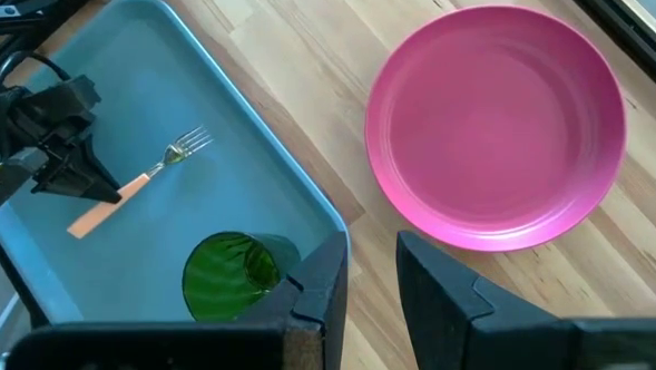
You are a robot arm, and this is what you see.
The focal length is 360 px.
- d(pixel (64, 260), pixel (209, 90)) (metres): 0.289
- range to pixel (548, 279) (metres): 0.369
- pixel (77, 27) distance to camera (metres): 0.491
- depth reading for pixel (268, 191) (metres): 0.428
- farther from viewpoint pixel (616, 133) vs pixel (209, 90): pixel (209, 90)
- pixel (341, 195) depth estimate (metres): 0.414
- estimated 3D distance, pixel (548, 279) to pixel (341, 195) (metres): 0.237
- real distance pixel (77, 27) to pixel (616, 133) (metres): 0.655
